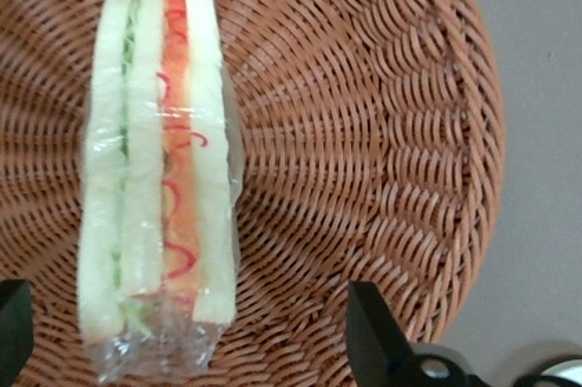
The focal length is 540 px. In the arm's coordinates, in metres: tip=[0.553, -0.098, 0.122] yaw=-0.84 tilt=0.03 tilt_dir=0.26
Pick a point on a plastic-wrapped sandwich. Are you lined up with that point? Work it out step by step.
Plastic-wrapped sandwich: at (156, 174)
Spot straight below the gripper: (193, 289)
Gap right in the image: about -0.012 m
Gap up in the image: about 0.033 m
Image right, in the arm's axes = (cos(yaw), sin(yaw)) = (cos(-0.84), sin(-0.84)) = (0.667, -0.745)
Image up, in the arm's axes = (-sin(yaw), cos(yaw)) = (0.745, 0.667)
Move = gap right * image right + gap up * image up = -0.012 * (0.667, -0.745) + 0.033 * (0.745, 0.667) = (0.017, 0.031) m
Goal = tip + move = (0.553, -0.098) + (0.017, 0.031) = (0.570, -0.067) m
Length of the move = sqrt(0.017^2 + 0.031^2) = 0.035 m
Lined up (within 0.02 m)? 0.035 >= 0.02, so no
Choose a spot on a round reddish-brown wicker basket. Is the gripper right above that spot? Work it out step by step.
Round reddish-brown wicker basket: at (368, 55)
Spot straight below the gripper: (193, 289)
Gap right in the image: about 0.081 m
Gap up in the image: about 0.068 m
Image right, in the arm's axes = (cos(yaw), sin(yaw)) = (cos(-0.84), sin(-0.84)) = (0.667, -0.745)
Image up, in the arm's axes = (-sin(yaw), cos(yaw)) = (0.745, 0.667)
Move = gap right * image right + gap up * image up = 0.081 * (0.667, -0.745) + 0.068 * (0.745, 0.667) = (0.105, -0.015) m
Goal = tip + move = (0.553, -0.098) + (0.105, -0.015) = (0.658, -0.113) m
Length of the move = sqrt(0.105^2 + (-0.015)^2) = 0.106 m
Lined up (within 0.02 m)? 0.106 >= 0.02, so no
